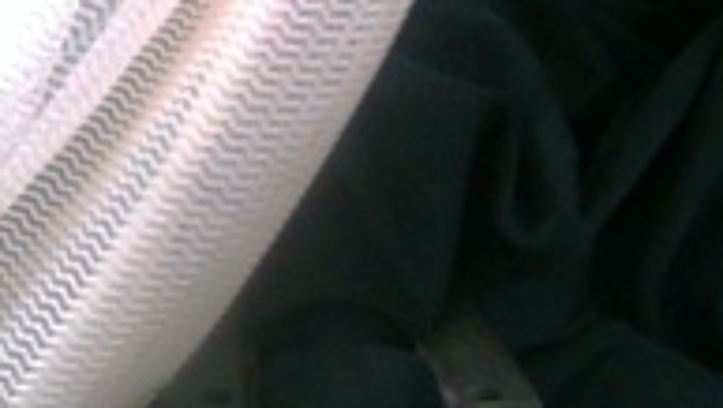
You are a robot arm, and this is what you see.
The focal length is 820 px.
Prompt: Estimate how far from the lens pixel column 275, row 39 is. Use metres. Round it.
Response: 0.07

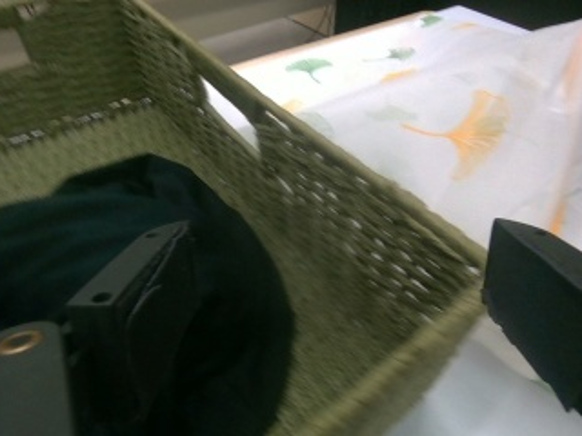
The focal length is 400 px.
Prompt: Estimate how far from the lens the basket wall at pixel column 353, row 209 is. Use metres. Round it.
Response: 0.19

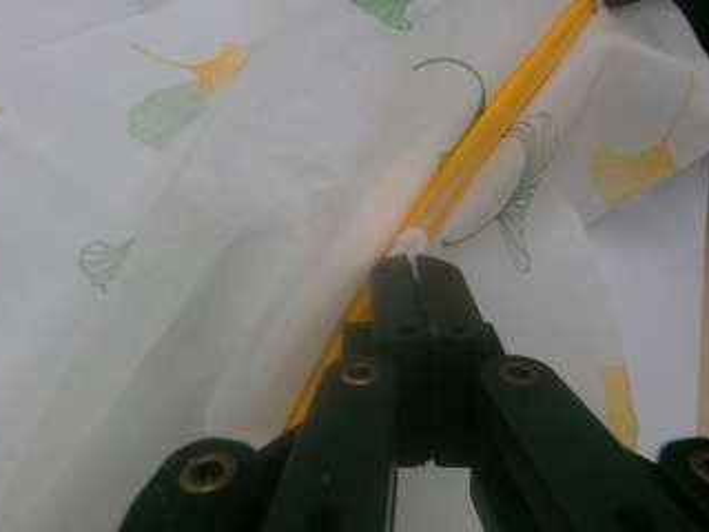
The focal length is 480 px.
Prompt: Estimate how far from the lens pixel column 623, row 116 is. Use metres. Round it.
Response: 0.19

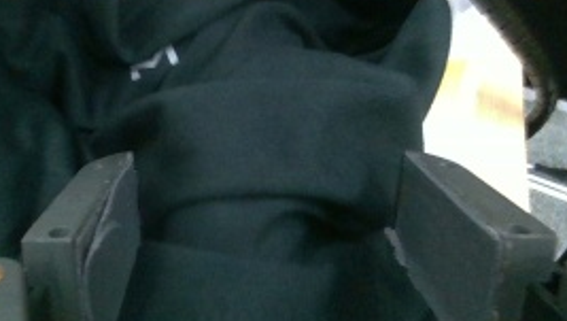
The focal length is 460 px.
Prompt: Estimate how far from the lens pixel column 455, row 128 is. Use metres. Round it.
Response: 0.28

